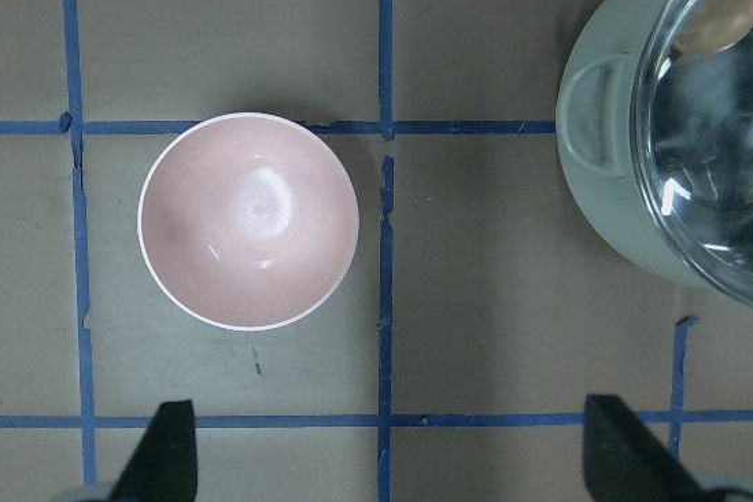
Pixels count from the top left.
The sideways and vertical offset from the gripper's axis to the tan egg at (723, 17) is 9.4 inches right and 5.5 inches up.
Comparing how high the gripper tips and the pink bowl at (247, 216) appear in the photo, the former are lower.
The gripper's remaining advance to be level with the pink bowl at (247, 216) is 13.0 inches.
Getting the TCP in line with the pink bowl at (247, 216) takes 3.2 inches left and 0.0 inches up.
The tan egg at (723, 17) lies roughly 15.1 inches from the fingertips.
